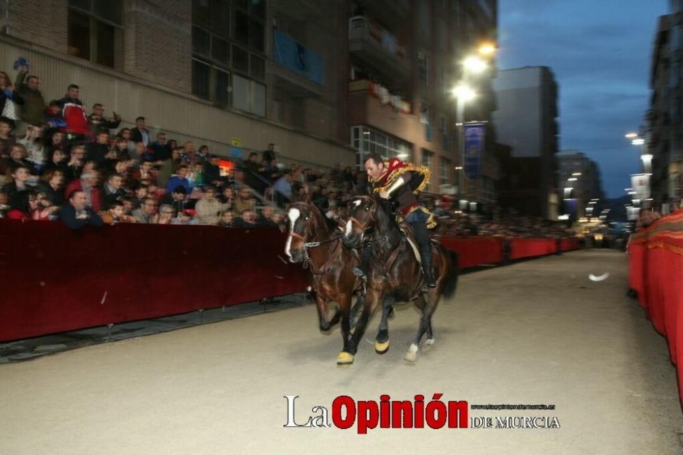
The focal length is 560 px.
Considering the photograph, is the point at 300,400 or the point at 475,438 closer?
the point at 475,438

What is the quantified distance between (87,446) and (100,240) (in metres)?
4.44

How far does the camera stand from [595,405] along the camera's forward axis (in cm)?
514

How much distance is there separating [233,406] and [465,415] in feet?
6.78

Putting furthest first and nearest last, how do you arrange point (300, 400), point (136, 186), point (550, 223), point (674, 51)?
point (550, 223) > point (674, 51) > point (136, 186) > point (300, 400)

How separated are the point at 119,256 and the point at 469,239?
16.6m

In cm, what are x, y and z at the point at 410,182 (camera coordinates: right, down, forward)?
(94, -62, 760)

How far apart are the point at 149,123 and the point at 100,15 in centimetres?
325

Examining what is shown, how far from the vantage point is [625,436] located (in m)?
4.38

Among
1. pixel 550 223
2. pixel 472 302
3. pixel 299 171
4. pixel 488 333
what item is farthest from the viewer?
pixel 550 223

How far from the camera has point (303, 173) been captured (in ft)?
57.5

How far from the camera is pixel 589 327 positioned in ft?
31.1

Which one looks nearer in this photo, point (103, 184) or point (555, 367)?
point (555, 367)

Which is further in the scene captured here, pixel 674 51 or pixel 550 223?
pixel 550 223

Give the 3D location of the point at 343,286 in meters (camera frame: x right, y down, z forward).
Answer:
(0.03, 0.75, 7.07)

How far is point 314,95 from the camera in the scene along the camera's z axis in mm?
25859

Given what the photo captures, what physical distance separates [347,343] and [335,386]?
2.94ft

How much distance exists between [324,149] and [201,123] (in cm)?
832

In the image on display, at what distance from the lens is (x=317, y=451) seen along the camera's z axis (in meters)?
4.12

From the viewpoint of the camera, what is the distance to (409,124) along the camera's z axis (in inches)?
1451

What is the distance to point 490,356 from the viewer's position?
7.16 meters

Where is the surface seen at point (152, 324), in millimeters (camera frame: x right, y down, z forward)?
(-3310, 1706, 9789)

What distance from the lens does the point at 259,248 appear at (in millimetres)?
11469
